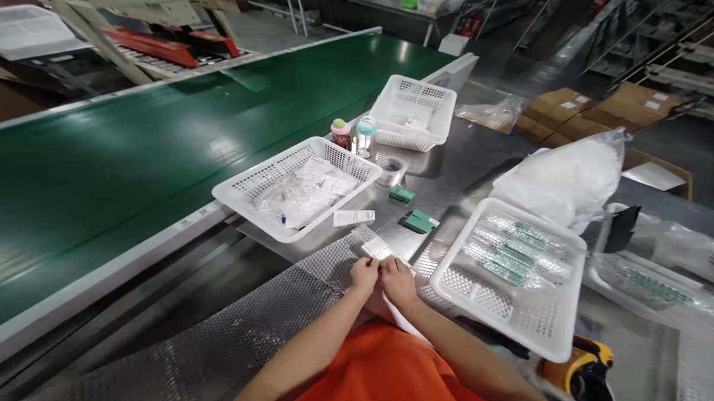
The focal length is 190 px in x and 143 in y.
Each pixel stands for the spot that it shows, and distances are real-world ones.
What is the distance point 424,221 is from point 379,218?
0.154m

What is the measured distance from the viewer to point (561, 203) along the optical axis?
509mm

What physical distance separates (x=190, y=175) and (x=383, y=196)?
66.2 cm

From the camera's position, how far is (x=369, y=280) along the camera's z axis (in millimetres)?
407

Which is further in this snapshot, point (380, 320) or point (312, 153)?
point (312, 153)

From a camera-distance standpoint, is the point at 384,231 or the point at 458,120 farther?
the point at 458,120

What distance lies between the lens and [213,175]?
0.704 m

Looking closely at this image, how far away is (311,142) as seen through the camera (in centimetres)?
67.2

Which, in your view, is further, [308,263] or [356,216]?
[356,216]

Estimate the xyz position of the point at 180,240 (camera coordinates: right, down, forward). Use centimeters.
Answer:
(-47.8, 14.3, 57.6)

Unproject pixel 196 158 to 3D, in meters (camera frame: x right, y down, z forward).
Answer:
(-0.561, -0.200, 0.732)

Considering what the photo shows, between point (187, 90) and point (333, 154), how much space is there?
765 mm

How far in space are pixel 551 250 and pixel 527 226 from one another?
9.9 centimetres

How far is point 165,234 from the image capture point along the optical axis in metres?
0.562

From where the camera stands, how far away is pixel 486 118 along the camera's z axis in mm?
1317

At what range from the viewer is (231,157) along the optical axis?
72.7 centimetres

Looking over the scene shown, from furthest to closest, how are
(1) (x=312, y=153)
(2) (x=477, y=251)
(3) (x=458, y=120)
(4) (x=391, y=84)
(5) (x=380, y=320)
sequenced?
(3) (x=458, y=120) → (4) (x=391, y=84) → (1) (x=312, y=153) → (5) (x=380, y=320) → (2) (x=477, y=251)

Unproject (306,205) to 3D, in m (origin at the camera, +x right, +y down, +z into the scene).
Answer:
(-0.157, 0.020, 0.623)

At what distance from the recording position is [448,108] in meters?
0.741

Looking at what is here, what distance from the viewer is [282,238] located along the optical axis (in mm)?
501

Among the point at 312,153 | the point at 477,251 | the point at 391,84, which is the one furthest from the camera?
the point at 391,84

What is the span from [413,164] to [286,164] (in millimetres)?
564

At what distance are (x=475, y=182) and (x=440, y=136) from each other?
29.3 centimetres
